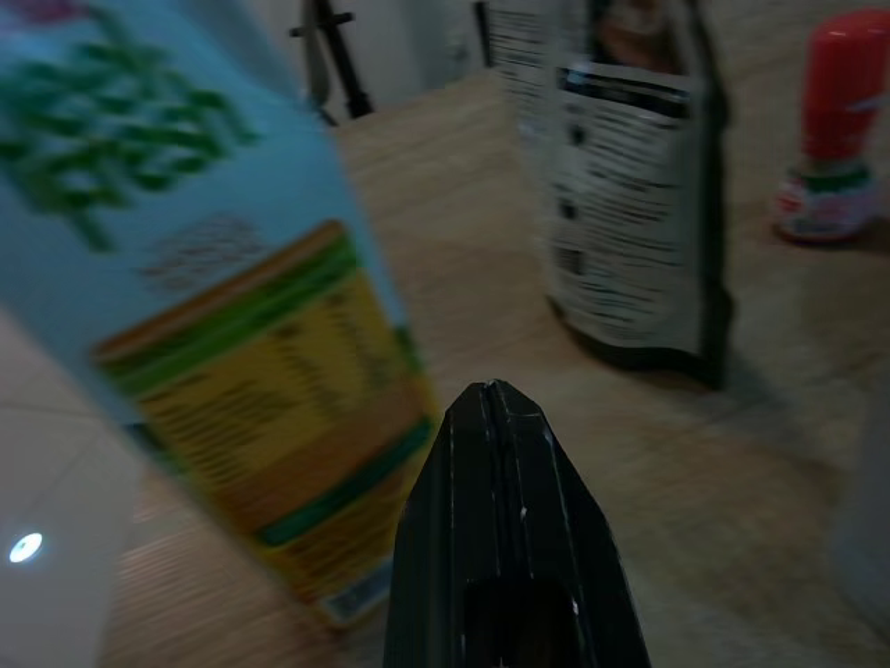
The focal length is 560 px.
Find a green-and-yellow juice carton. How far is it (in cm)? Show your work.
Position in the image: (209, 320)
Endpoints: (95, 400), (334, 153)
Apparent size = sqrt((334 - 95)**2 + (400 - 153)**2) = 344 px
Real size ~ 6.4 cm
Distance = focal length * real size / apparent size = 560 * 6.4 / 344 = 10.4 cm
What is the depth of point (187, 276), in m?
0.099
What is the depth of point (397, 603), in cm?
6.9
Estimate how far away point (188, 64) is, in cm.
8.9
